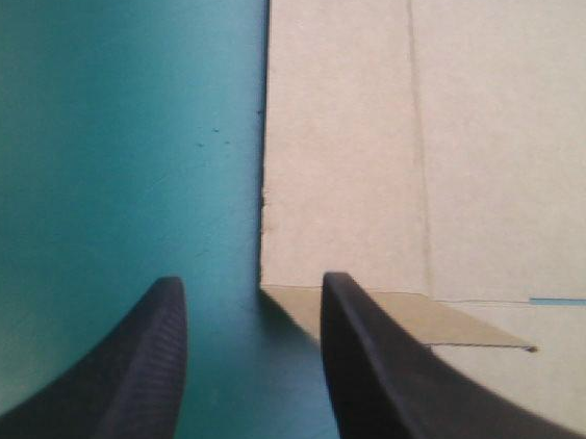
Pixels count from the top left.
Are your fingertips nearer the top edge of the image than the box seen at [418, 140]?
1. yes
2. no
2.

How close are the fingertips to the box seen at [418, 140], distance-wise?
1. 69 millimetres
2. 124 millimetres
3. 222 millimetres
3.

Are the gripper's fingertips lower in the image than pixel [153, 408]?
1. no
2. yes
1.

